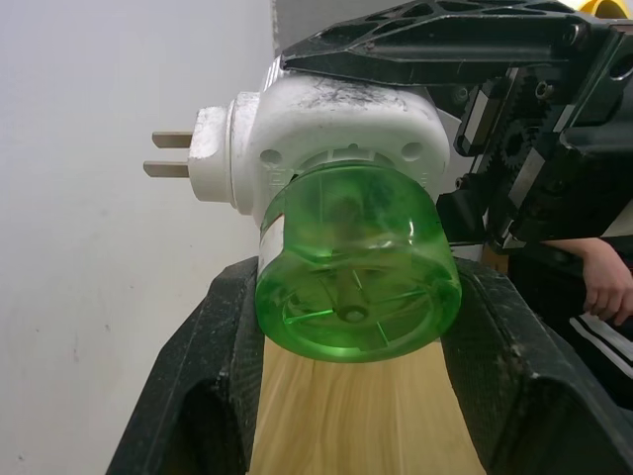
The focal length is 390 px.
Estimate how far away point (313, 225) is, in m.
0.075
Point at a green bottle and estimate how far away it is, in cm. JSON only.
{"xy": [359, 286], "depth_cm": 7.3}
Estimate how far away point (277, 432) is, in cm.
36.7
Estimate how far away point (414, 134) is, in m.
0.085
